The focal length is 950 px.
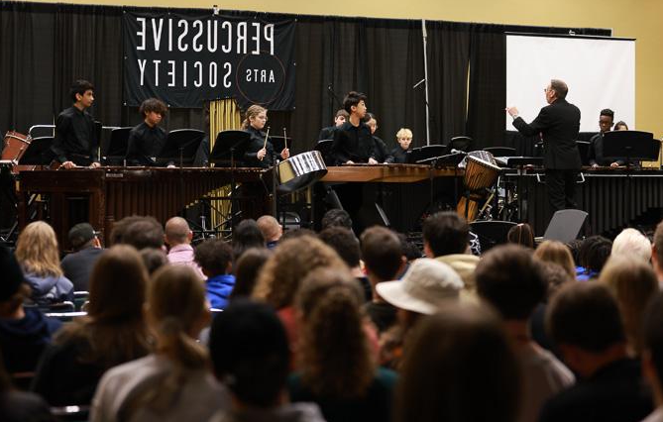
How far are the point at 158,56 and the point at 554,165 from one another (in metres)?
6.42

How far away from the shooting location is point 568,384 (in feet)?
9.97

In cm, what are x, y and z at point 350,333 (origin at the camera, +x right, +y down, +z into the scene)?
(5, 34, 265)

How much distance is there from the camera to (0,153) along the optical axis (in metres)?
12.7

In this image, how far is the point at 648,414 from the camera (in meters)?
2.65

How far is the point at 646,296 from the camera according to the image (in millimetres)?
3507

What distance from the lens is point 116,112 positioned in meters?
14.6

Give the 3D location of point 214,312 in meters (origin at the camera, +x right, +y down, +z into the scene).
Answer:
(-0.54, 0.47, 4.43)

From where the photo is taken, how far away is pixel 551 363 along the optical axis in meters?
3.06

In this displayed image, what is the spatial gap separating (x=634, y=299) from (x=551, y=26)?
14639 mm

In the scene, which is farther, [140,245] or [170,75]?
[170,75]

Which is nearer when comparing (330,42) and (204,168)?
(204,168)

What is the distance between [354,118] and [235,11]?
13.1 ft

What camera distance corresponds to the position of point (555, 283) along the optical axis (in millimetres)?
4575

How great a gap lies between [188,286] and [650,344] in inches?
60.3

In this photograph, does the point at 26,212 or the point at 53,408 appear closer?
the point at 53,408

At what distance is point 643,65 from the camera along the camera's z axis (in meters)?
17.9

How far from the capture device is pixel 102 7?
14575 millimetres

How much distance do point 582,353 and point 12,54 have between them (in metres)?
13.0

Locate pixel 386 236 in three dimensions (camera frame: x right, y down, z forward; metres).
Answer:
(0.26, 0.12, 4.51)

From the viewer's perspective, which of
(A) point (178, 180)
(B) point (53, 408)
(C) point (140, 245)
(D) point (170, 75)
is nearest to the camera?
(B) point (53, 408)

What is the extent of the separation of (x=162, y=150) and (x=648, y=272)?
7502 mm

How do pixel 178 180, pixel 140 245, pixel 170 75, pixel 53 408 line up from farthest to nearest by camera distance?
pixel 170 75 → pixel 178 180 → pixel 140 245 → pixel 53 408
